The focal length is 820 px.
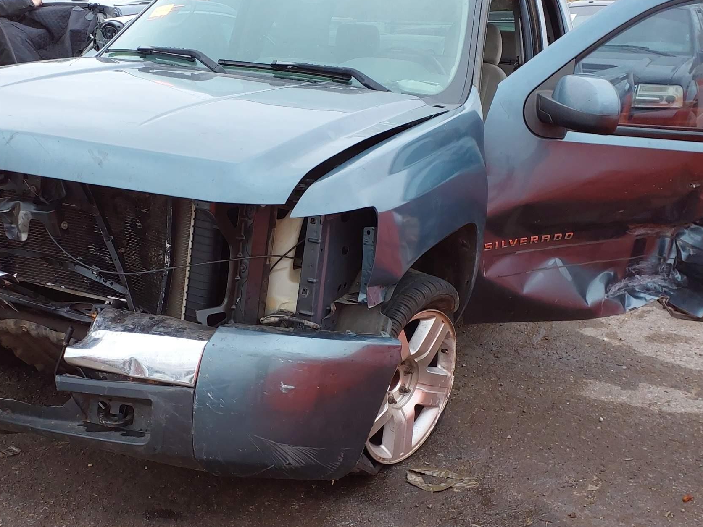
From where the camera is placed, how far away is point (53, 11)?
716cm

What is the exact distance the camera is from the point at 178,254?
266cm

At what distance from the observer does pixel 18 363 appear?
140 inches

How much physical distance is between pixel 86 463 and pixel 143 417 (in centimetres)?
87

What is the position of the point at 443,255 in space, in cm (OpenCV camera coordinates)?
(37, -3, 336)

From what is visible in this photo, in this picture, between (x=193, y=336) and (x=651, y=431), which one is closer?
(x=193, y=336)

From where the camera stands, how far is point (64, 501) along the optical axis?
288 cm

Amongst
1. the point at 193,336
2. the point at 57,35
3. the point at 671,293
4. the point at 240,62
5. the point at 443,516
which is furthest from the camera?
the point at 57,35

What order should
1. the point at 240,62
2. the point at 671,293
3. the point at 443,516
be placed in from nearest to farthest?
the point at 443,516, the point at 240,62, the point at 671,293

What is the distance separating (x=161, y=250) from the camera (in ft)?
8.81

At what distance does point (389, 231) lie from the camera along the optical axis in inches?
101

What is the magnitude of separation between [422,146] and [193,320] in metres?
0.96

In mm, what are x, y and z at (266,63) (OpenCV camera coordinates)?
(-365, -852, 3560)

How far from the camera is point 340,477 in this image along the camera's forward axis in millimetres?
2763

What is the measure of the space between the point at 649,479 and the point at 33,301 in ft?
8.29

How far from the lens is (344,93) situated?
3.20 meters

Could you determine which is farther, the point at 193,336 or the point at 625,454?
the point at 625,454

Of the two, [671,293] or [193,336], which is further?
[671,293]

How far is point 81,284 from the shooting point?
277 centimetres

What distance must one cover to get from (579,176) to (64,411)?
2332mm

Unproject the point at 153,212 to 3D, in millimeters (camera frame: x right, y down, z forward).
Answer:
(-651, -168, 2682)

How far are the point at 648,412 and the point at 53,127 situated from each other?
121 inches

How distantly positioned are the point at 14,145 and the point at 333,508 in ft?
5.47
